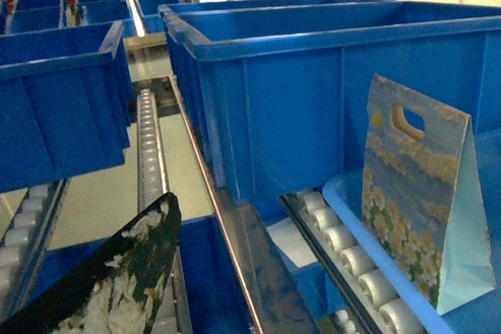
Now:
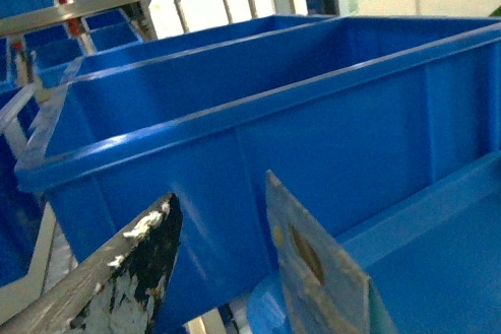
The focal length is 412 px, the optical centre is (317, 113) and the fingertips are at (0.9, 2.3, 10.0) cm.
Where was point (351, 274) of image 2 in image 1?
[454, 118]
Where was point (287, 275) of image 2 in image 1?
[380, 148]
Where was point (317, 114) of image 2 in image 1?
[399, 52]
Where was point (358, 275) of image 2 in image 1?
[461, 115]
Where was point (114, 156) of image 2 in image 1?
[261, 49]
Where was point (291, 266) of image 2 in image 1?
[387, 138]
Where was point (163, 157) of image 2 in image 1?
[289, 59]
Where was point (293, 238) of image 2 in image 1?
[392, 118]
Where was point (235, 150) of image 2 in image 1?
[337, 66]
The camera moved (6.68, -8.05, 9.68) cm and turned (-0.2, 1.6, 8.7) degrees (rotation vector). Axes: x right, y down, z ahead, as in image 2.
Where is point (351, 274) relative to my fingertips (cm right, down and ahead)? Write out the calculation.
In image 1: (454, 118)
Lens distortion: small
Corrected for the turn = (454, 118) rotated by (0.2, -1.6, -8.7) degrees = (440, 97)
Parallax in y = 97 − 274 = -177 px
Pixels from centre = 97 − 113 = -16 px
Depth = (focal length × move down − pixels from centre × move ahead) ÷ parallax = (412 × (-8.05) − (-16) × 9.68) ÷ (-177) = (-3316.6 − (-154.88)) ÷ (-177) = -3161.72 ÷ (-177) = 17.9 cm
Right of the camera = (x − centre x) × depth ÷ focal length = (351 − 317) × 17.9 ÷ 412 = 1.5 cm
Down from the camera = (y − centre y) × depth ÷ focal length = (274 − 113) × 17.9 ÷ 412 = 7.0 cm
From the fingertips = (right, down, depth) − fingertips = (1.5, 7.0, 17.9) − (0.9, 2.3, 10.0) = (0.6, 4.7, 7.9) cm
If I closed now, would that point be between the fingertips? no
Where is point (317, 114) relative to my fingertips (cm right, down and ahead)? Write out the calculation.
In image 1: (399, 52)
Lens distortion: small
Corrected for the turn = (399, 52) rotated by (0.2, -1.6, -8.7) degrees = (377, 40)
Parallax in y = 40 − 114 = -74 px
Pixels from centre = 40 − 113 = -73 px
Depth = (focal length × move down − pixels from centre × move ahead) ÷ parallax = (412 × (-8.05) − (-73) × 9.68) ÷ (-74) = (-3316.6 − (-706.64)) ÷ (-74) = -2609.96 ÷ (-74) = 35.3 cm
Right of the camera = (x − centre x) × depth ÷ focal length = (317 − 317) × 35.3 ÷ 412 = 0.0 cm
Down from the camera = (y − centre y) × depth ÷ focal length = (114 − 113) × 35.3 ÷ 412 = 0.1 cm
From the fingertips = (right, down, depth) − fingertips = (0.0, 0.1, 35.3) − (0.9, 2.3, 10.0) = (-0.9, -2.2, 25.3) cm
If I closed now, would that point be between the fingertips? no
